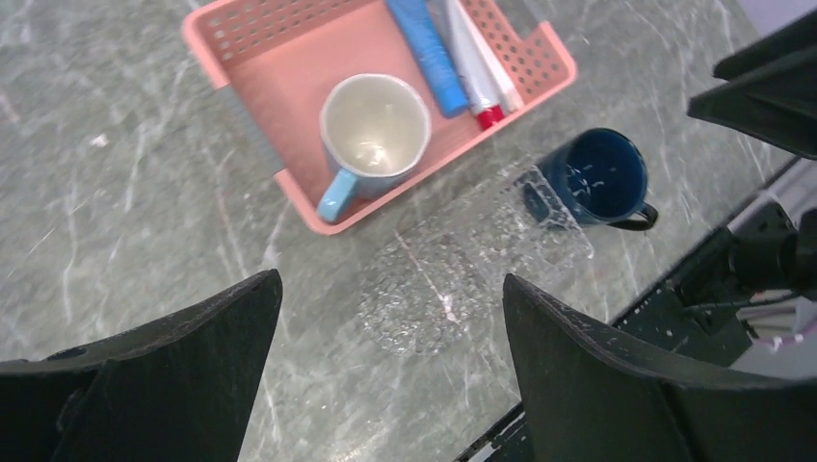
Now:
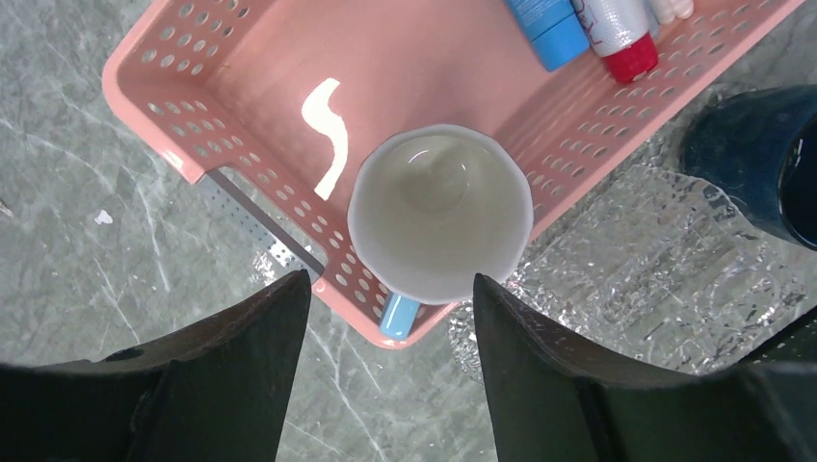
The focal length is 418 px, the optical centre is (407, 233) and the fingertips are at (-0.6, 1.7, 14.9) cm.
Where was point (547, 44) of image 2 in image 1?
[444, 97]
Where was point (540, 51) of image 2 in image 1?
[439, 101]
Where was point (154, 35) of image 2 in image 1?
[225, 11]
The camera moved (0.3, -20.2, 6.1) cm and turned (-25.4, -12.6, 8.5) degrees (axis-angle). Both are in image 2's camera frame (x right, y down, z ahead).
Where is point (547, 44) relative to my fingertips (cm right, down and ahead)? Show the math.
Same point in image 1: (444, 97)
Lens distortion: small
Corrected for the turn = (444, 97) rotated by (25.4, 12.6, -8.5) degrees = (523, -192)
Shift in y = -192 - 44 = -236 px
Pixels from centre = -192 - 233 = -425 px
Depth = (focal length * move down - pixels from centre * move ahead) / shift = (418 * (-20.2) - (-425) * 6.1) / (-236) = (-8443.6 - (-2592.5)) / (-236) = -5851.1 / (-236) = 24.8 cm
Right of the camera = (x - centre x) * depth / focal length = (547 - 407) * 24.8 / 418 = 8.3 cm
Down from the camera = (y - centre y) * depth / focal length = (44 - 233) * 24.8 / 418 = -11.2 cm
Offset = (right, down, depth) - fingertips = (8.3, -11.2, 24.8) - (-0.6, 1.7, 14.9) = (8.9, -12.9, 9.9) cm
Would the fingertips close on that exact spot? no
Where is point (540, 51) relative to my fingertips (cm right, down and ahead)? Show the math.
Same point in image 1: (439, 101)
Lens distortion: small
Corrected for the turn = (439, 101) rotated by (25.4, 12.6, -8.5) degrees = (517, -183)
Shift in y = -183 - 51 = -234 px
Pixels from centre = -183 - 233 = -416 px
Depth = (focal length * move down - pixels from centre * move ahead) / shift = (418 * (-20.2) - (-416) * 6.1) / (-234) = (-8443.6 - (-2537.6)) / (-234) = -5906 / (-234) = 25.2 cm
Right of the camera: about 8.1 cm
Down from the camera: about -11.1 cm
Offset = (right, down, depth) - fingertips = (8.1, -11.1, 25.2) - (-0.6, 1.7, 14.9) = (8.7, -12.8, 10.3) cm
Would the fingertips close on that exact spot? no
